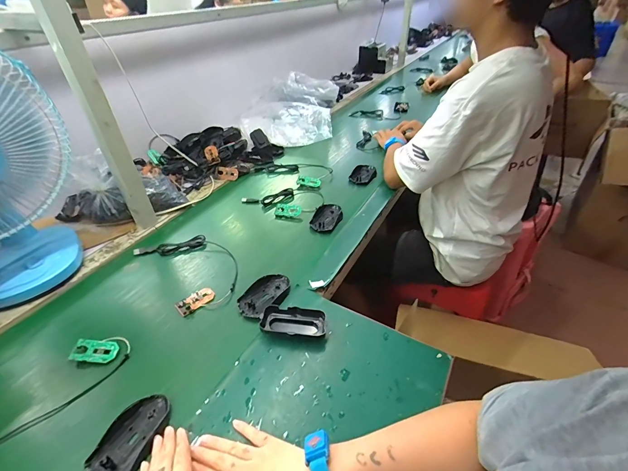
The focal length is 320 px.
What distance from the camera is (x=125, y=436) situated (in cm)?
43.2

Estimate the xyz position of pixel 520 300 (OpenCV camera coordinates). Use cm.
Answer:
(100.0, 31.3, 155.2)

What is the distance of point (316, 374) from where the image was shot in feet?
1.620

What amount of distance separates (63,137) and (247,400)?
0.577 meters

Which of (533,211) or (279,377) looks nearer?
(279,377)

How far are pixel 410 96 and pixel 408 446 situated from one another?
2.042 m

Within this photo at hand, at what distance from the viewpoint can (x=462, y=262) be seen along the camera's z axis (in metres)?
0.896

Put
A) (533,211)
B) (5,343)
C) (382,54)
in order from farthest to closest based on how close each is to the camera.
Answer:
(382,54), (533,211), (5,343)

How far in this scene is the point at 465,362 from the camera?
855mm

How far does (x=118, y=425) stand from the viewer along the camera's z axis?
17.14 inches

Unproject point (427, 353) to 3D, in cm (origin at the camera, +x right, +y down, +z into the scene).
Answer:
(18.4, 19.1, 52.0)

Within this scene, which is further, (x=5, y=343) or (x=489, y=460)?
(x=5, y=343)

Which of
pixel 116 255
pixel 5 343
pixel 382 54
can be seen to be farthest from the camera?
pixel 382 54

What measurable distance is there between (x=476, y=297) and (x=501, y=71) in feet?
3.050

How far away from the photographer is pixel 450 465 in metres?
0.364

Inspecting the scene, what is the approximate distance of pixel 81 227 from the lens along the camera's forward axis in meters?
0.777

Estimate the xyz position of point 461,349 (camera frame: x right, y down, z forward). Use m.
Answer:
(0.398, 0.308, 0.864)

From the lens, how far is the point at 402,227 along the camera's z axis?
1190 millimetres

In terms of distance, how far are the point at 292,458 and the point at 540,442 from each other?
255mm

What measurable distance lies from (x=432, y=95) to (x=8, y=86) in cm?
186.9

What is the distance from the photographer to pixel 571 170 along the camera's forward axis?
6.724ft

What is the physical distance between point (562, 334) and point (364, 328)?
5.480 feet

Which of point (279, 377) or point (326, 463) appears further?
point (279, 377)
